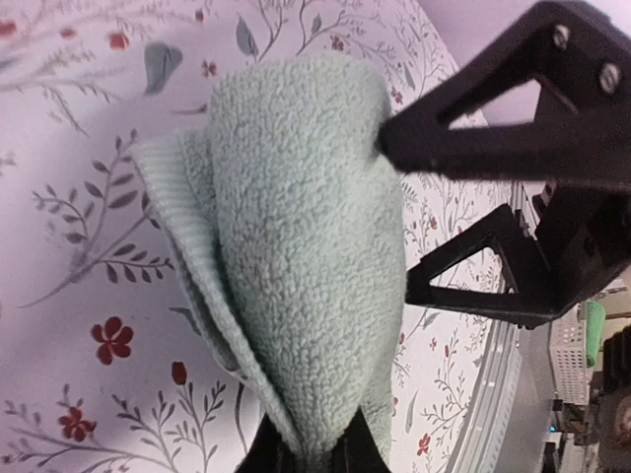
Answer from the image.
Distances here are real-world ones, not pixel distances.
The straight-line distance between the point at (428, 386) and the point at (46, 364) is twenty-four centimetres.
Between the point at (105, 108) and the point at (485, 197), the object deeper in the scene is the point at (485, 197).
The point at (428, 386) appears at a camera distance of twenty-three centimetres.
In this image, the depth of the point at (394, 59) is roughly twenty-nine centimetres.
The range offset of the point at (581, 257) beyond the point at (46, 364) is two centimetres.
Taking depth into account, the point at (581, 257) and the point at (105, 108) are twenty centimetres apart.
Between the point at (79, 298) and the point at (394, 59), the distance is thirty-two centimetres.
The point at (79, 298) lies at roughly ten centimetres from the camera.
